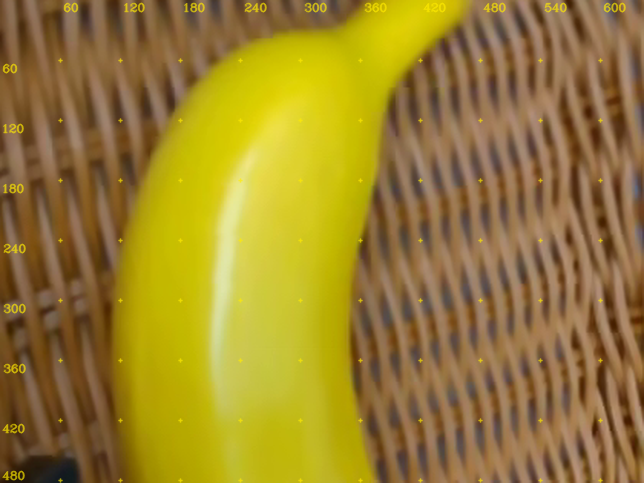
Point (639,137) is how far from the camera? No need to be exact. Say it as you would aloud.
twenty centimetres

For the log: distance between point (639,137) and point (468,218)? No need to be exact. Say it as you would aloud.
four centimetres

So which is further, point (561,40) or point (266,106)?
point (561,40)

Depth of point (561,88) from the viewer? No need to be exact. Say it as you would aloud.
twenty-one centimetres

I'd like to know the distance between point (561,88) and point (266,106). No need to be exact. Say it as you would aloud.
nine centimetres

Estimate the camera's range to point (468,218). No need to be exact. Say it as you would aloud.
twenty centimetres

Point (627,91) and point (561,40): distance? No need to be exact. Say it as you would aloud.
two centimetres

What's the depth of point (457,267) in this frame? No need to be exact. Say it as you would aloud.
twenty centimetres

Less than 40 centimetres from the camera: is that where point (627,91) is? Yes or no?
yes

